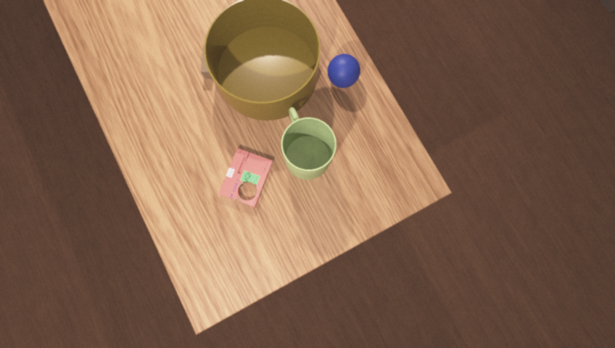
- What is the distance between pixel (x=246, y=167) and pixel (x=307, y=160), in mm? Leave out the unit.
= 122
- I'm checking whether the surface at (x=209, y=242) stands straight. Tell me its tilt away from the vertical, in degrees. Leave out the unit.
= 90
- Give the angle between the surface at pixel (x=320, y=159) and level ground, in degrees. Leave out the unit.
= 0
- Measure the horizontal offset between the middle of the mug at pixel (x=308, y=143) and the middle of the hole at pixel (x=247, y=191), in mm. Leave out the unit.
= 137
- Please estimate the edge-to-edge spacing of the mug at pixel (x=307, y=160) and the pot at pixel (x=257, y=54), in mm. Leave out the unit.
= 9
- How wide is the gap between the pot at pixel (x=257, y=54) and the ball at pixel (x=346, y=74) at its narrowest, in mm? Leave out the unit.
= 18
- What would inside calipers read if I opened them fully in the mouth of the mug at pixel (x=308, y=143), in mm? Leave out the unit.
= 90
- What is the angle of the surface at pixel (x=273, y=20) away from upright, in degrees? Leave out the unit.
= 0
